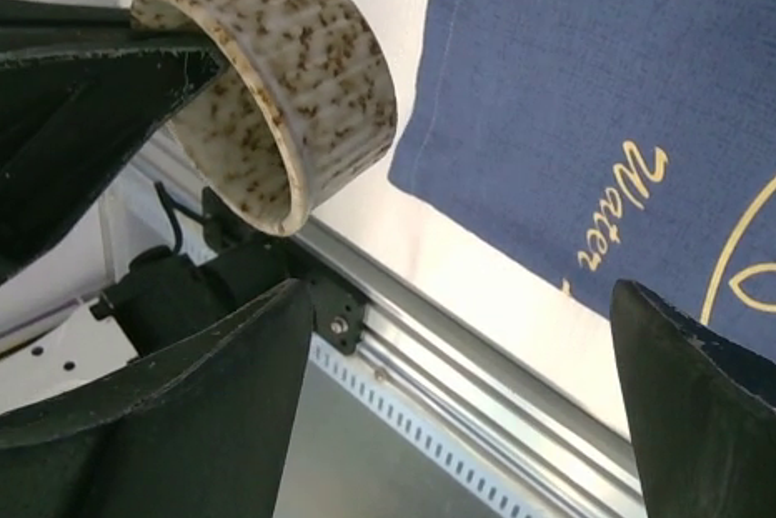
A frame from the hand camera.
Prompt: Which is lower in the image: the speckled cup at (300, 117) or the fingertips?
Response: the fingertips

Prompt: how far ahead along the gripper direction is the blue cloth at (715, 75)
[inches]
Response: 5.9

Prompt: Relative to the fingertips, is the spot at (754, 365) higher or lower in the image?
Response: lower

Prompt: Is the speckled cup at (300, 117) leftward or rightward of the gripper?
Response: left

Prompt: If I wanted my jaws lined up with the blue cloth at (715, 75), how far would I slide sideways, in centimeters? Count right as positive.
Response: 11.3

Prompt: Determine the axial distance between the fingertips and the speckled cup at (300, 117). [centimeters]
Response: 3.3

